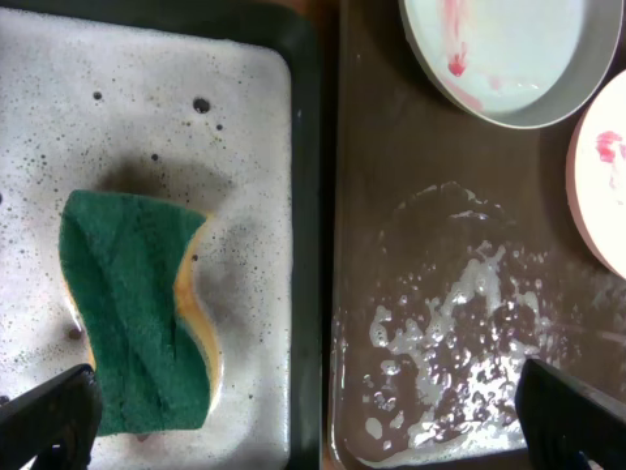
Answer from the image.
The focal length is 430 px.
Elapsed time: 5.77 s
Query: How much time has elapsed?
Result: The elapsed time is 5.77 s.
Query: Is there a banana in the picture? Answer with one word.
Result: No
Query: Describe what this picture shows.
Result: A green and yellow sponge lies on a pale, foamy surface in a dark-rimmed tray, next to a brown tray with soap suds and two pale dishes with red smears.
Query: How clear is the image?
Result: The image is fairly clear, with the sponge and the suds easy to make out.
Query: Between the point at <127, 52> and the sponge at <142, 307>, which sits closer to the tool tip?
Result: The sponge
